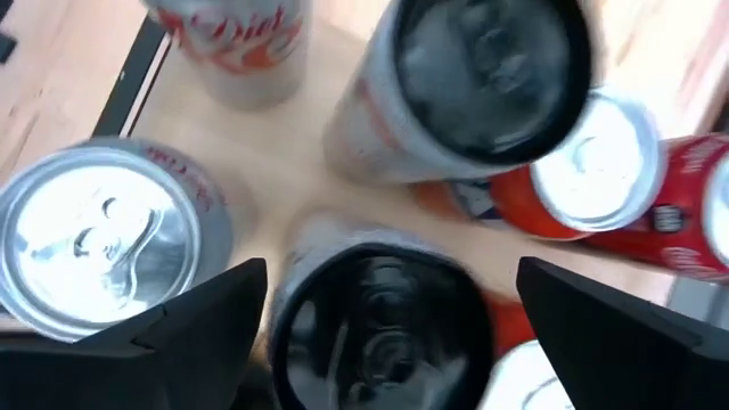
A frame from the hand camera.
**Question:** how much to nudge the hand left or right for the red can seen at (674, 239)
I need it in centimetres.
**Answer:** Measured sideways from the fingers, the position of the red can seen at (674, 239) is 12.1 cm right.

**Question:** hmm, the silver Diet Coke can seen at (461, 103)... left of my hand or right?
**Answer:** To line up with the silver Diet Coke can seen at (461, 103), the gripper must shift right.

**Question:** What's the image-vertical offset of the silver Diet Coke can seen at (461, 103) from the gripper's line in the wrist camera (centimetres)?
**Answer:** In the eye-in-hand camera, the up/down gap between the gripper's aim and the silver Diet Coke can seen at (461, 103) is 4.8 cm up.

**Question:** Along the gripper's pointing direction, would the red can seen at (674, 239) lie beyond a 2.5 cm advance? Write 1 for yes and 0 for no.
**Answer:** 1

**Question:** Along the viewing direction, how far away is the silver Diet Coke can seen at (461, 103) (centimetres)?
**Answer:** The picture puts the silver Diet Coke can seen at (461, 103) at a depth of 8.9 cm.

